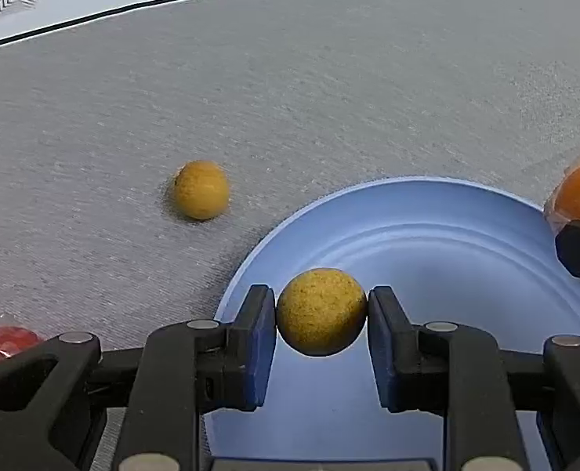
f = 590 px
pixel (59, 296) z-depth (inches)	9.9
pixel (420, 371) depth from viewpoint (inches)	4.0
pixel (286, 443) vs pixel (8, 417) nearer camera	pixel (8, 417)
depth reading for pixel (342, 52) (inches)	14.0
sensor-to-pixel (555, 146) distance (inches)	12.9
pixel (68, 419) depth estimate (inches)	3.1
